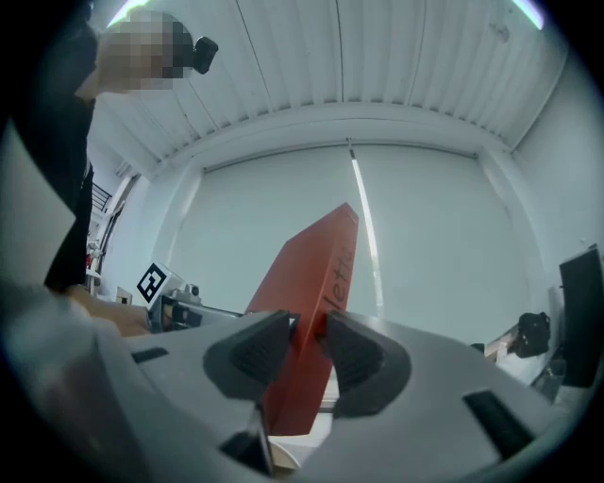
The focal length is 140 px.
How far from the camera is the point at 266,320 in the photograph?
0.294 ft

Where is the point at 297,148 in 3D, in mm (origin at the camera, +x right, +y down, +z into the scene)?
(-111, -931, 1302)

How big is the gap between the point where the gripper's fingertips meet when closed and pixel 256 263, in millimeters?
864

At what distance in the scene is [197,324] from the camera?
0.14 metres

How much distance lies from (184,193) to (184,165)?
459 mm

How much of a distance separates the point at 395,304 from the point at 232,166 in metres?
1.93

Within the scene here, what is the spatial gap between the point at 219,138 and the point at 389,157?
176.2 cm

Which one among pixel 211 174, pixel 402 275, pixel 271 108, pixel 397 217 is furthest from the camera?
pixel 211 174

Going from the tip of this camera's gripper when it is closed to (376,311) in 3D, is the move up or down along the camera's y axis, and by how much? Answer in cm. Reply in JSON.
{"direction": "down", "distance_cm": 33.9}

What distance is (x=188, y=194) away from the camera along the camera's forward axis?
1274 mm

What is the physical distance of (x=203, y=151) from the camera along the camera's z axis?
129.9 cm

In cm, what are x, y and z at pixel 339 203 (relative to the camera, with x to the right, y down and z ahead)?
(21.8, -26.2, 98.5)

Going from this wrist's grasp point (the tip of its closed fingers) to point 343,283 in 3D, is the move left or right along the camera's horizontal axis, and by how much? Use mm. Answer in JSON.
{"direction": "right", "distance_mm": 40}

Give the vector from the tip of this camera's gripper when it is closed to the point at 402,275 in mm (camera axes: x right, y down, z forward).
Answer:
(556, 157, 629)

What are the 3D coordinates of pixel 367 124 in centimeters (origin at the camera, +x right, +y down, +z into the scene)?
(56.6, -110.8, 109.3)

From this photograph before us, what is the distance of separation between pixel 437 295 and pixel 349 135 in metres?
1.53

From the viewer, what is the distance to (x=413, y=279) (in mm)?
714

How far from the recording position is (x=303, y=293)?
0.13 meters

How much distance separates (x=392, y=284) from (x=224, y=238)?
1201 mm

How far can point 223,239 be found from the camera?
3.323ft

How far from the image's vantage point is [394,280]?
0.73 meters

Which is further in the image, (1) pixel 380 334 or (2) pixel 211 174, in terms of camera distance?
(2) pixel 211 174

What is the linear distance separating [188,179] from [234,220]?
95.1 cm

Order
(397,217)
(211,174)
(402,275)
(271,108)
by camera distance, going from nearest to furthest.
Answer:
(402,275)
(397,217)
(271,108)
(211,174)

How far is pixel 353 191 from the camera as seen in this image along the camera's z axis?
100.7 centimetres

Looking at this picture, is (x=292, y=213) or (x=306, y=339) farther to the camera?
(x=292, y=213)
